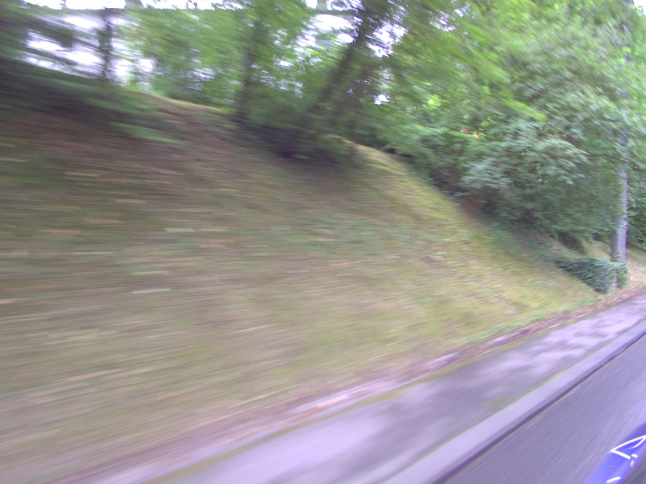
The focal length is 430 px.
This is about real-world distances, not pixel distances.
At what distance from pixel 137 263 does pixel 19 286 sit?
42.6 inches

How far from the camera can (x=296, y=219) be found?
22.4 feet

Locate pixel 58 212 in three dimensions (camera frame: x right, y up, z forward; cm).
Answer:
(-280, 30, 427)

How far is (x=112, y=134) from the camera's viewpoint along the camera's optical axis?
6.32 meters

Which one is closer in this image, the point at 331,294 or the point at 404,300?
the point at 331,294

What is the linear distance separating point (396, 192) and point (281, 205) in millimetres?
4567

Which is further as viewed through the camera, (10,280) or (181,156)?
(181,156)

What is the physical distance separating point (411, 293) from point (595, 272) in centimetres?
769

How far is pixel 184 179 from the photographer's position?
6231mm

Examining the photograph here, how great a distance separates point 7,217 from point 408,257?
19.5ft

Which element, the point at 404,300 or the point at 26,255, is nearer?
the point at 26,255

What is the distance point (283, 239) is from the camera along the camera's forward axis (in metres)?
6.05

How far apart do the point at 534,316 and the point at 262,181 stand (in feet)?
17.0

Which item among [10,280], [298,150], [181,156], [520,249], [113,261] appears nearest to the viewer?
[10,280]

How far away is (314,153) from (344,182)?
43.9 inches

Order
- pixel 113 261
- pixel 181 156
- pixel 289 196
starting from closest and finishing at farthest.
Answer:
pixel 113 261 < pixel 181 156 < pixel 289 196

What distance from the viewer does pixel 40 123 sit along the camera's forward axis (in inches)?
220

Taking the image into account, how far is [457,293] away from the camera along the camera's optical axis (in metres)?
7.28

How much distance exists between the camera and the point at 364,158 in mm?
11731

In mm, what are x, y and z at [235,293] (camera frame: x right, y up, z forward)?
(-948, -536, 4541)

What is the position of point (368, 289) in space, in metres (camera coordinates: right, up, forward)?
(0.62, -0.63, 5.95)

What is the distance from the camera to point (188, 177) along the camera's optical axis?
636cm

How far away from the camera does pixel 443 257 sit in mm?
8529
